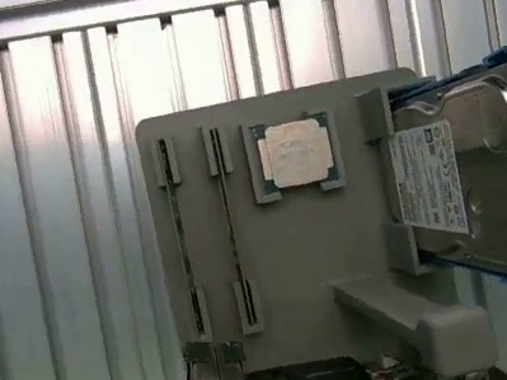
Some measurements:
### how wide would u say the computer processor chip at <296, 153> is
5.1 cm

